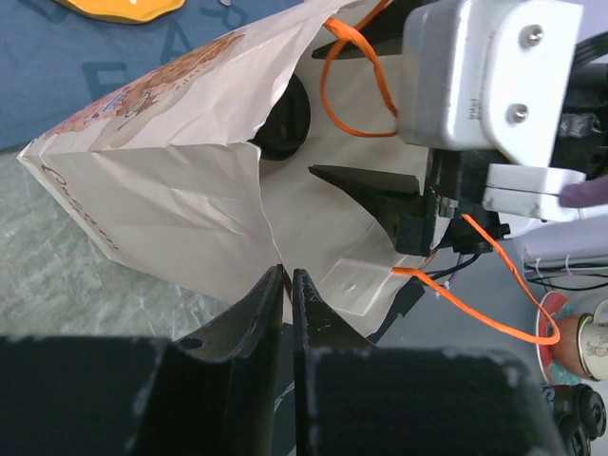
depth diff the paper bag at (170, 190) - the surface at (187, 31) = -255 millimeters
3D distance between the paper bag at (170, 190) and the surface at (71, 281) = 218 millimeters
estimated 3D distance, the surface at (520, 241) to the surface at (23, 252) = 846 millimeters
